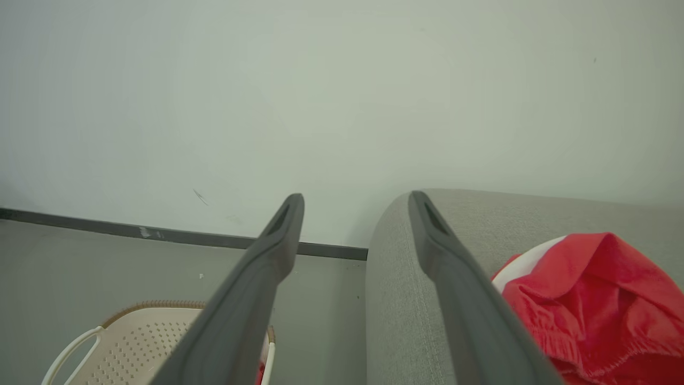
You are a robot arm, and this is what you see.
What's the range from the camera to the point at (401, 40)?
Somewhere near 0.469 m.
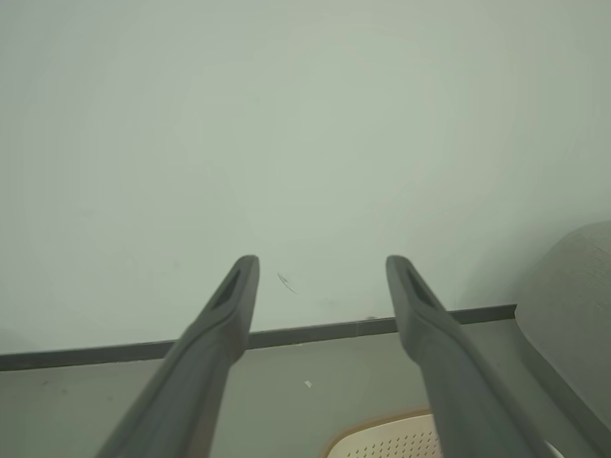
What's the range from the camera to the point at (520, 308)?
Somewhere near 0.604 m.
